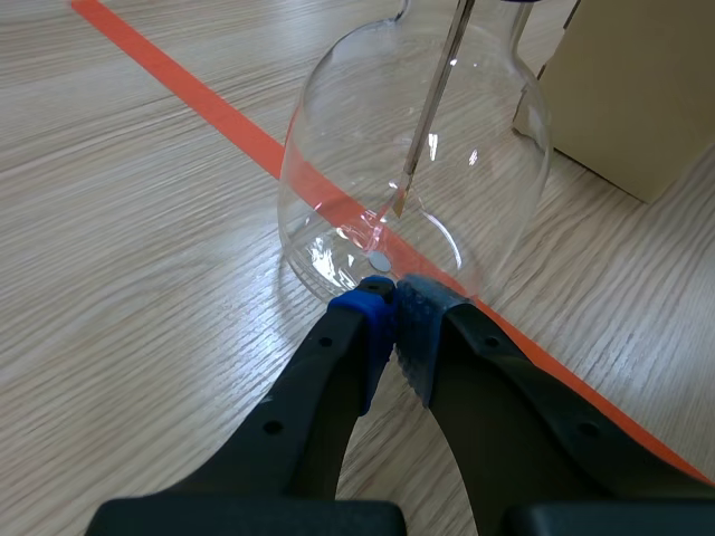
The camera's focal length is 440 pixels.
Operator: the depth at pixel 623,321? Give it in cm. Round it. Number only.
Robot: 20
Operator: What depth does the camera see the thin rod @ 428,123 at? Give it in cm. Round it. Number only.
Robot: 13
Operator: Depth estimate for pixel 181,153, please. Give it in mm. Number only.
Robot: 221
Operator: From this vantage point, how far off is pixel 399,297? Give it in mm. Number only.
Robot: 125
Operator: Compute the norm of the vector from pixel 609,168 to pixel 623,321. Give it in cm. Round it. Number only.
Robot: 11
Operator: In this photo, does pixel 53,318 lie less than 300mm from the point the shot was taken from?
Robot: yes
